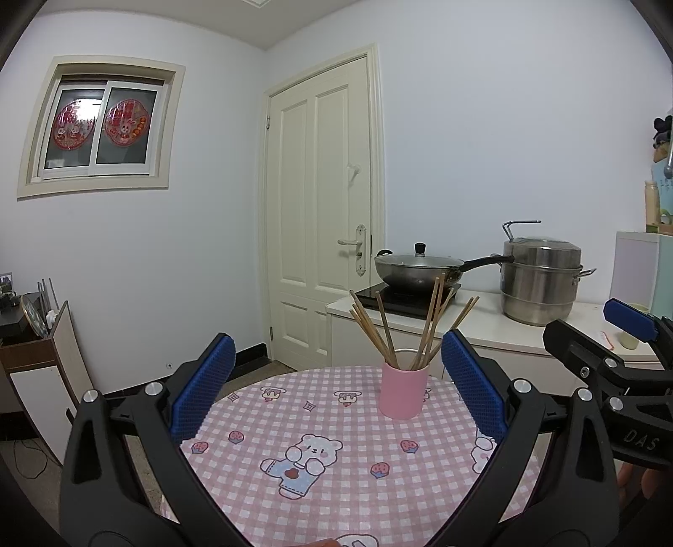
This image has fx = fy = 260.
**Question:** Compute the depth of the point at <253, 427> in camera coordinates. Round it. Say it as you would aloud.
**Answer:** Thirty-five centimetres.

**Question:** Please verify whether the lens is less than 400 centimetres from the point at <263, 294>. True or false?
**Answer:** True.

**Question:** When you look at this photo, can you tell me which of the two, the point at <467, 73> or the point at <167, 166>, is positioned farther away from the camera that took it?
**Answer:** The point at <167, 166>.

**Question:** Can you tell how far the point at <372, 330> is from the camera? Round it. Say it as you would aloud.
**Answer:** Thirty-eight centimetres.

